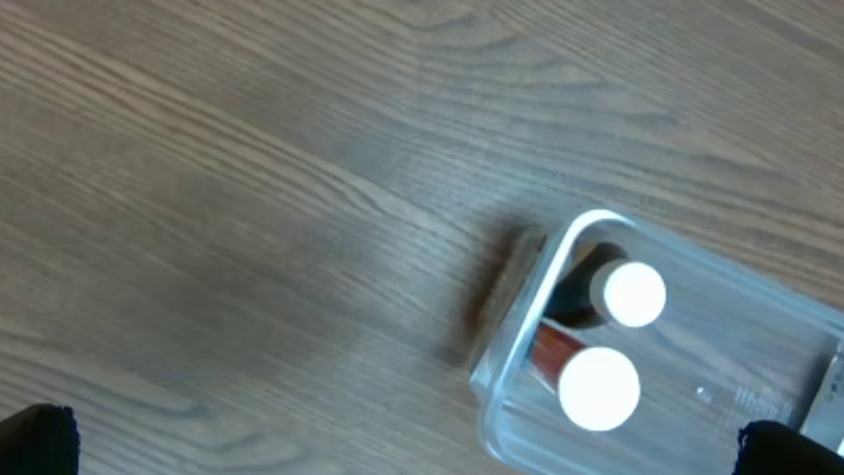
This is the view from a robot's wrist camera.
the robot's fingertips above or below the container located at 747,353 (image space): below
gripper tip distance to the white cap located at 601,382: 8 inches
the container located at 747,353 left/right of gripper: right
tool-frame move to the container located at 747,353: right 9 inches / down 8 inches / forward 11 inches
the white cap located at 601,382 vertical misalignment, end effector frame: down 5 inches
